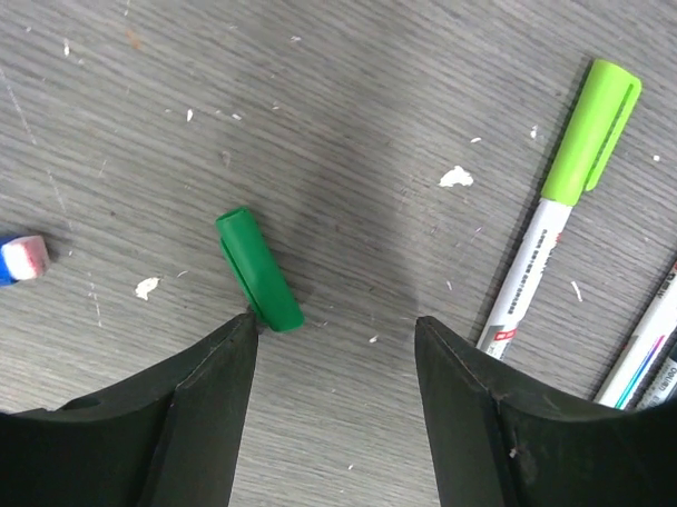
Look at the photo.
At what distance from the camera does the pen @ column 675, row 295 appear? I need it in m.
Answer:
0.154 metres
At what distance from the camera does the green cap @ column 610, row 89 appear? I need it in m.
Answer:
0.124 metres
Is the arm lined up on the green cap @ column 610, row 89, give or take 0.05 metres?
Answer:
No
